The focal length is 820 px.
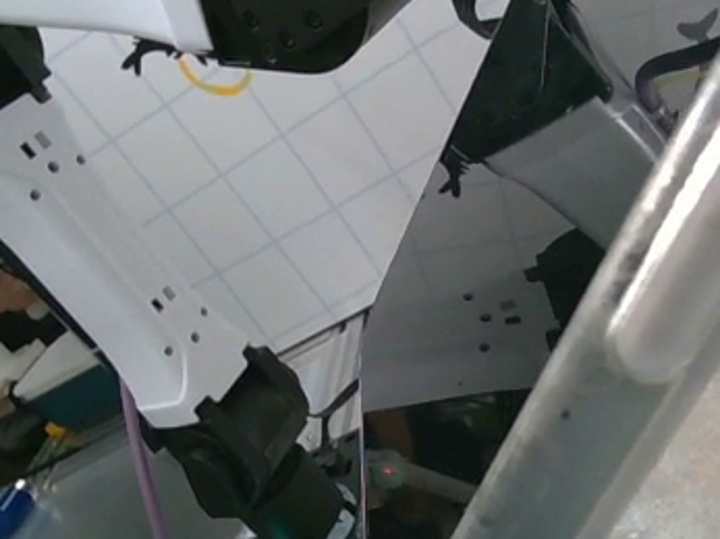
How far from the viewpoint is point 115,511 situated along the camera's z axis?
0.81 metres

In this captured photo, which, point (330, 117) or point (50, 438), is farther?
point (50, 438)

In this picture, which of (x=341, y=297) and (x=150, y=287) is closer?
(x=150, y=287)

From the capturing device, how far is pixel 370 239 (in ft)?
2.63

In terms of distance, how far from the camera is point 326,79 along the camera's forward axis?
28.78 inches

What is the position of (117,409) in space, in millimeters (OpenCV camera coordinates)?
(-302, 176, 1031)

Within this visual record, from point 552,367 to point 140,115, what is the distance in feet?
2.49

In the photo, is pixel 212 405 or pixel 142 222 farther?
pixel 142 222

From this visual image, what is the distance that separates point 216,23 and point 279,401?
0.29 meters

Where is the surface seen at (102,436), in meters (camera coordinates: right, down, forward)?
(-0.313, 0.204, 1.005)

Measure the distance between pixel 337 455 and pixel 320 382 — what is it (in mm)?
151

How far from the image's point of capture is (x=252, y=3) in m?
0.26

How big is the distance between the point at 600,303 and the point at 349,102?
706 mm

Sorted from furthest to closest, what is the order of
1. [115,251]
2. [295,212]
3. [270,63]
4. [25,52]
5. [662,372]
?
[295,212]
[115,251]
[25,52]
[270,63]
[662,372]

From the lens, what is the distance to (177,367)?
46.7 centimetres

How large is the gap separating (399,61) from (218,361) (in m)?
0.35

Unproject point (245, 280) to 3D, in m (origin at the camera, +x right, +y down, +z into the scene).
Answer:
(-0.115, 0.012, 0.839)

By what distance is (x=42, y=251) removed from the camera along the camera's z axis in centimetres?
43.6

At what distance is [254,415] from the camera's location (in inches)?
19.54

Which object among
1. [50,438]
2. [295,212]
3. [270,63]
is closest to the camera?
[270,63]

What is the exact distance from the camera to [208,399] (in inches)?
18.68

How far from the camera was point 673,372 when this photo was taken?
51mm

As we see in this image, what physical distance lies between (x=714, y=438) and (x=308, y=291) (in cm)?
48.2
